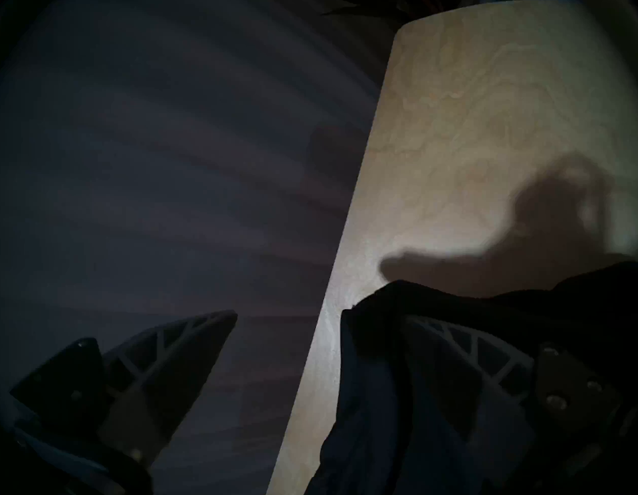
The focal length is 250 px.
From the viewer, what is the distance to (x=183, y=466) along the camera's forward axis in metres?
0.757

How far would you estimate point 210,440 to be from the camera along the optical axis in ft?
2.690

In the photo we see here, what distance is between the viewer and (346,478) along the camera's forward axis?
19.7cm

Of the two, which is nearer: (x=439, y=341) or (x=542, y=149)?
(x=439, y=341)

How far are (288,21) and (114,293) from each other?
93.1 centimetres

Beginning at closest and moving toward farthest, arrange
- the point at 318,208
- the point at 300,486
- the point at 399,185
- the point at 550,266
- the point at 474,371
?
the point at 474,371 < the point at 550,266 < the point at 399,185 < the point at 300,486 < the point at 318,208

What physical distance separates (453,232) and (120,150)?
67.9cm

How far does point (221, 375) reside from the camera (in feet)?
2.639

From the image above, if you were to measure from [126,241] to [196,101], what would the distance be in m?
0.394

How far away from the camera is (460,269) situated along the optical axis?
18.3 cm

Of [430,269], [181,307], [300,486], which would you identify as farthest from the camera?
[181,307]

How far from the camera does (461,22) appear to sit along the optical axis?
0.201 meters

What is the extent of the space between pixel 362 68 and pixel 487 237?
3.258ft

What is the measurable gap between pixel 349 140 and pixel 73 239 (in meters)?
0.919

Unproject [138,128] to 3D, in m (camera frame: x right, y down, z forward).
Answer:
(-0.424, -0.279, 0.505)

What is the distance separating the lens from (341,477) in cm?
20.0

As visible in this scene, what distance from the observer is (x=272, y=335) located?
2.997 feet

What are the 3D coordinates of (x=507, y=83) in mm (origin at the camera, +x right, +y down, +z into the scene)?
(158, -137, 169)

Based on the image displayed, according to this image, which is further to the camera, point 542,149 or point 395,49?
point 395,49

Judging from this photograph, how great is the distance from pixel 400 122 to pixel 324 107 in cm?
68.3

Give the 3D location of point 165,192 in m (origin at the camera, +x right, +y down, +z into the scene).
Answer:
(-0.389, -0.140, 0.586)

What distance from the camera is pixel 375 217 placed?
0.815 feet
